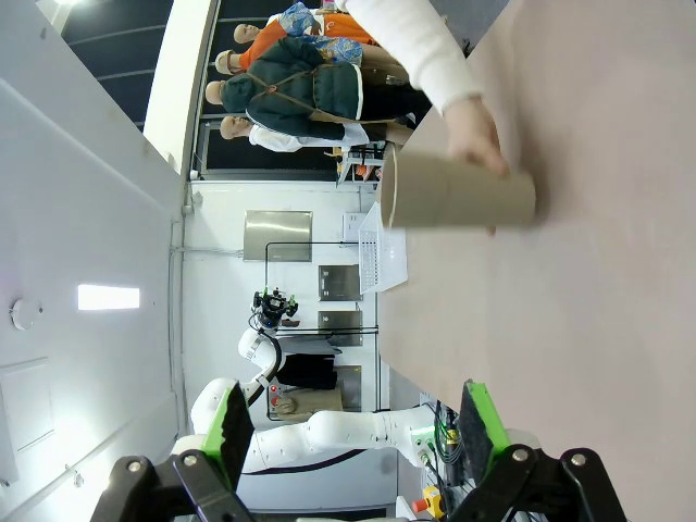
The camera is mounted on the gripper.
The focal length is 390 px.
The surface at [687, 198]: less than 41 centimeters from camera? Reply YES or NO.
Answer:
YES
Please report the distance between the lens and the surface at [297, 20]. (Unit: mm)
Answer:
The surface at [297, 20] sits about 1928 millimeters away.
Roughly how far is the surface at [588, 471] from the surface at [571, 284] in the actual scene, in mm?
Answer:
Close to 329 millimeters.
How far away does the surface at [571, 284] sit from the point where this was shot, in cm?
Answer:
36.0 centimeters.
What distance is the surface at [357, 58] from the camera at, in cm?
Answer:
210.4 centimeters or so.
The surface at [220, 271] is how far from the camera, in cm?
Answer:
The depth is 404.9 centimeters.
